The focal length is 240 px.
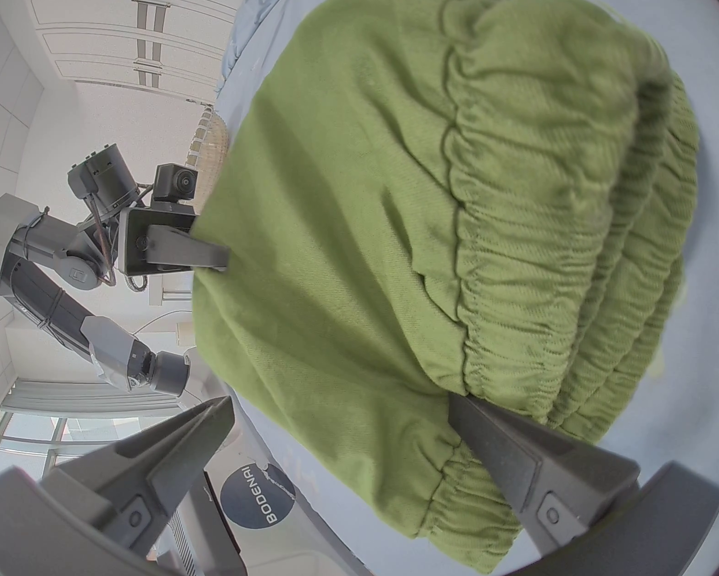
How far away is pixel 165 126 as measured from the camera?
175.5 centimetres

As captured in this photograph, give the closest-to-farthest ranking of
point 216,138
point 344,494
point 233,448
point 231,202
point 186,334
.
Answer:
point 344,494, point 231,202, point 233,448, point 216,138, point 186,334

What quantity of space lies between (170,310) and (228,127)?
3680 mm

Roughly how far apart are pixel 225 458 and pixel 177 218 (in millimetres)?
265

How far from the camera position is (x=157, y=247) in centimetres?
14.1

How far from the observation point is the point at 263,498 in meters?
0.18

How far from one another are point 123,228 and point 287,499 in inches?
11.07

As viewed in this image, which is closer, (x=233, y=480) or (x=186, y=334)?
(x=233, y=480)

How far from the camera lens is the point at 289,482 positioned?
0.20 m

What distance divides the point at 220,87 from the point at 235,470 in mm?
1319

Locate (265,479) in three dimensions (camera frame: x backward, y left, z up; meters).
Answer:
(-0.200, 0.095, -0.205)

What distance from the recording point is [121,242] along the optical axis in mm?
121

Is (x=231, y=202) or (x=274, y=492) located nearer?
(x=231, y=202)

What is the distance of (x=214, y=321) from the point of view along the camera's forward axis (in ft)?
0.48

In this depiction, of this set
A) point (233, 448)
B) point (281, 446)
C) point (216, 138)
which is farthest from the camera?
point (216, 138)

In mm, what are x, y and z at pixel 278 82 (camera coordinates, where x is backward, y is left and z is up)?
(-134, 57, 152)

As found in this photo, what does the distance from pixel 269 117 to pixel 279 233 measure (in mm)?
89

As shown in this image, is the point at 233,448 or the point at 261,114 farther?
the point at 233,448

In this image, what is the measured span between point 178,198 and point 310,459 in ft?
0.80

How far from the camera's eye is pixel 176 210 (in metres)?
0.16

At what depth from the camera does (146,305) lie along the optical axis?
107.54 inches

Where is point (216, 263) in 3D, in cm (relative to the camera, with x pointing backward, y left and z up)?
(-13.8, 9.3, 1.6)

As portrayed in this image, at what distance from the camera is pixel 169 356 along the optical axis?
37.5 cm
